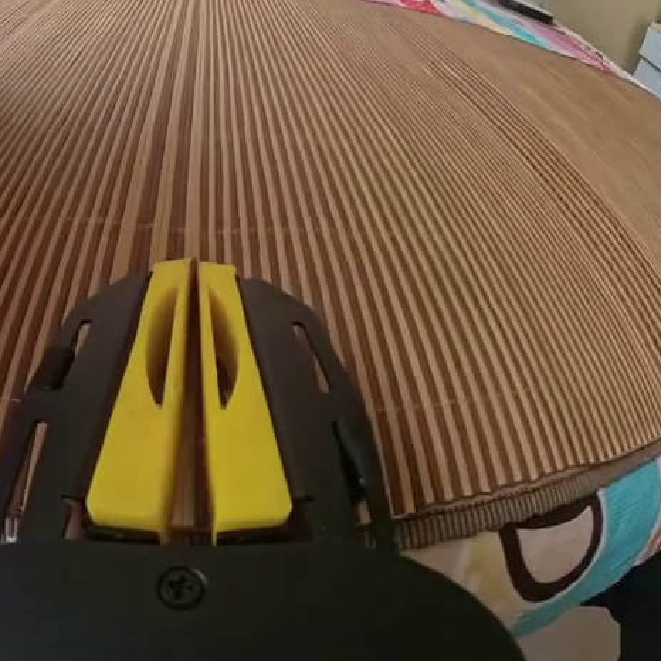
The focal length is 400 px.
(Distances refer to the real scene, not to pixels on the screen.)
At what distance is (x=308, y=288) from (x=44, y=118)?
266mm

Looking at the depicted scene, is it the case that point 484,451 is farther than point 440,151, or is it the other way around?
point 440,151

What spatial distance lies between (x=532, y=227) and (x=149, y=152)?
12.17 inches

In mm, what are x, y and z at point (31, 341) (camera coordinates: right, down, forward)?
(-134, 9, 148)

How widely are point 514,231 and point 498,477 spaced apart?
0.20m

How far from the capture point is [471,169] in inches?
13.59

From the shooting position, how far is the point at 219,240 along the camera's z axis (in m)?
0.22

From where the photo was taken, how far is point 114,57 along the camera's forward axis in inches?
12.77

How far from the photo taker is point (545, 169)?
39.6 cm

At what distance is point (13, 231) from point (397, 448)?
9.28 inches

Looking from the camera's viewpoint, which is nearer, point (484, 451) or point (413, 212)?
point (484, 451)

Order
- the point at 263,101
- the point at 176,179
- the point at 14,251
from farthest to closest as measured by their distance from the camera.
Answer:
the point at 263,101, the point at 176,179, the point at 14,251

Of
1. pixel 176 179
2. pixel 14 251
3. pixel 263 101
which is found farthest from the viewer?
pixel 263 101

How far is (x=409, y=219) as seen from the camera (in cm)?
27.5

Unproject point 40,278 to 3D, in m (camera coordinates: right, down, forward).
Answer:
(-0.146, -0.024, 0.166)

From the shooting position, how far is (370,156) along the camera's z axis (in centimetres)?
30.9

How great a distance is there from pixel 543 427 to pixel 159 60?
462 millimetres

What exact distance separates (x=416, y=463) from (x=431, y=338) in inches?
2.74

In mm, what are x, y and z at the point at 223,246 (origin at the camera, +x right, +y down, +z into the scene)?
(-59, -47, 215)

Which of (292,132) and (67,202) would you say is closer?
(67,202)

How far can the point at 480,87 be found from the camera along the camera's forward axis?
505 millimetres

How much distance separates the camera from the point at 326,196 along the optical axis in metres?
0.27

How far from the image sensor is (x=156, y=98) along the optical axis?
28.8 centimetres
